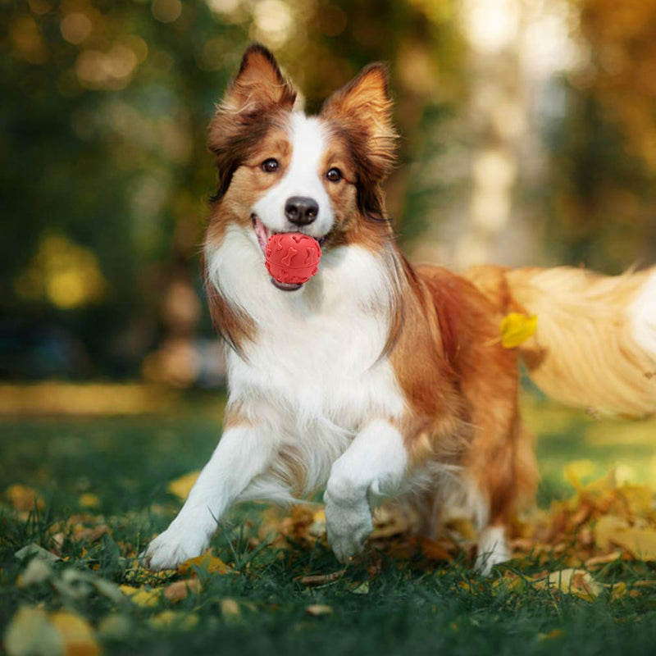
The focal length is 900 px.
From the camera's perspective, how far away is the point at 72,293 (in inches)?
1148

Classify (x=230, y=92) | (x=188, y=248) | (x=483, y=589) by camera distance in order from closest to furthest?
1. (x=483, y=589)
2. (x=230, y=92)
3. (x=188, y=248)

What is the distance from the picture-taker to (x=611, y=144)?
23.4 metres

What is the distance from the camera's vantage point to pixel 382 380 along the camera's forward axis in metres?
3.78

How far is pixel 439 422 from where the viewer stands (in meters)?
4.02

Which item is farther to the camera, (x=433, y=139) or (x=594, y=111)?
(x=594, y=111)

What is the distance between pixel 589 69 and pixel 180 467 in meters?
15.2

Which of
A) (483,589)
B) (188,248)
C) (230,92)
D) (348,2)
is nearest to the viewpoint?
(483,589)

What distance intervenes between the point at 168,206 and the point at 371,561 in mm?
15662

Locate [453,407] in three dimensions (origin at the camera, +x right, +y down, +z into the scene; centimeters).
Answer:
(58, 37, 418)

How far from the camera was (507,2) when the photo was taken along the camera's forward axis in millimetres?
11555

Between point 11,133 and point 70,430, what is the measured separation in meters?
7.39

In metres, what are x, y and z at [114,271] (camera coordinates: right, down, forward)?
(-6.29, -1.68, 26.47)

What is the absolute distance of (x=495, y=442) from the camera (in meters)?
4.57

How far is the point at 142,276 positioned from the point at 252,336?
23.8m

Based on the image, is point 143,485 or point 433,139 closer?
point 143,485

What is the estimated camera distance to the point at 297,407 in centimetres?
378

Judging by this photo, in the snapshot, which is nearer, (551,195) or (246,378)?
(246,378)

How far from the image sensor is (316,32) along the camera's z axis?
14.2 m

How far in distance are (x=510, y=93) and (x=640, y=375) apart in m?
8.28

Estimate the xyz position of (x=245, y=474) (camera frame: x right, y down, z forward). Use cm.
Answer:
(-35, 62, 380)

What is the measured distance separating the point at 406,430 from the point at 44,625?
75.0 inches

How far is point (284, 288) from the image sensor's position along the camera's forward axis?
3.68 meters
